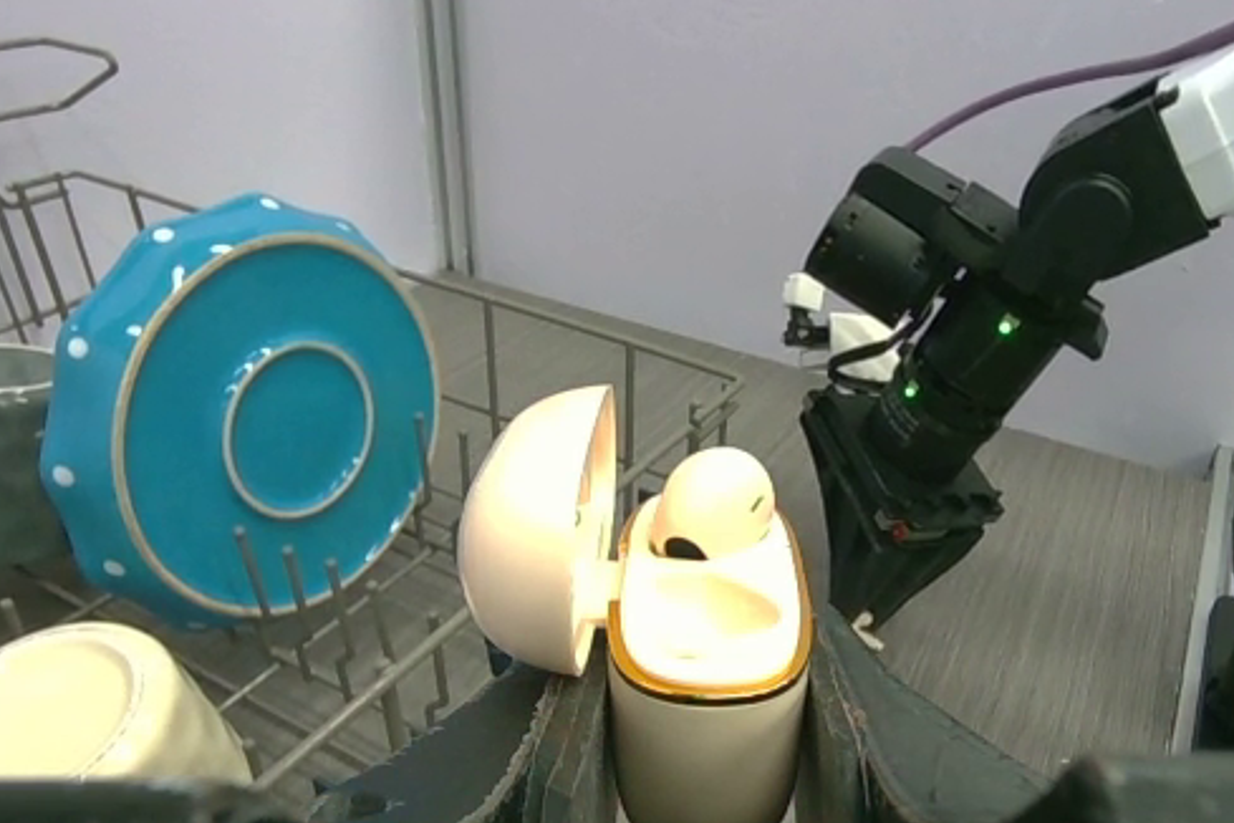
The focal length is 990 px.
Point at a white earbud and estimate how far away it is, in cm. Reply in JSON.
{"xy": [717, 503], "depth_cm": 12.4}
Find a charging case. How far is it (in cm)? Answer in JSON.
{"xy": [707, 655], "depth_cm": 10.4}
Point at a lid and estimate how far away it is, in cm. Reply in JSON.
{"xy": [538, 506], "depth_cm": 9.8}
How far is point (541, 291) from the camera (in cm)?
97.4
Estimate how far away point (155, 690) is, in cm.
31.7
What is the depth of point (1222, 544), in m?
0.66
